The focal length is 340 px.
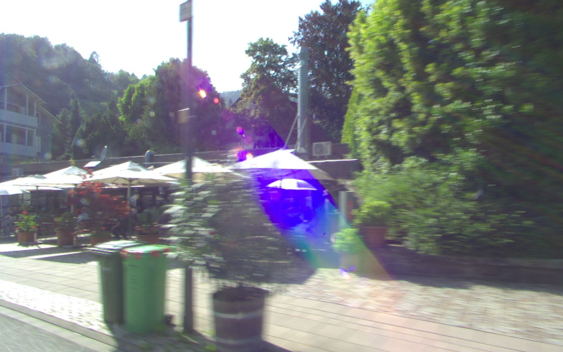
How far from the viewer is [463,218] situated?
628cm

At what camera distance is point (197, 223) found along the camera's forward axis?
3423 mm

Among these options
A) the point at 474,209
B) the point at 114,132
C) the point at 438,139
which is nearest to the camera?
the point at 474,209

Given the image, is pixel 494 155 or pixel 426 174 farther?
pixel 426 174

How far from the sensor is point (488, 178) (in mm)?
6684

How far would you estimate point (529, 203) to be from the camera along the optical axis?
6.24 meters

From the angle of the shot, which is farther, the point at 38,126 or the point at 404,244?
the point at 38,126

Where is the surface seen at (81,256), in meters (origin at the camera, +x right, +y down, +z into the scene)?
(-5.23, 2.04, 8.99)

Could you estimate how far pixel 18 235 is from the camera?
599 inches

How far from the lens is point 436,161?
817cm

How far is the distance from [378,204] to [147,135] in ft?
117

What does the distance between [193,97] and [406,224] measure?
535 centimetres

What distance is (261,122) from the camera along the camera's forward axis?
41.8m

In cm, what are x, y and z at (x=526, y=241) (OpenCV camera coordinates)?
(436, 112, 590)

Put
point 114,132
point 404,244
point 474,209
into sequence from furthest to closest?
1. point 114,132
2. point 404,244
3. point 474,209

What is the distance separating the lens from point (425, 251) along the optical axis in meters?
6.44

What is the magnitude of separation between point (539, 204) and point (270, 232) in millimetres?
6158

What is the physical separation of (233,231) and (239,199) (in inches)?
20.2

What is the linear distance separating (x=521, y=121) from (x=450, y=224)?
2249 millimetres

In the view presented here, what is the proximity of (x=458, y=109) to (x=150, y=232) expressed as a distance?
8202mm

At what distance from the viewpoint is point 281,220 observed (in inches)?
134

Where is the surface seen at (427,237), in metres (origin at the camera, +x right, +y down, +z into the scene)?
(2.87, 1.17, 6.57)

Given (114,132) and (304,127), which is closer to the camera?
(304,127)
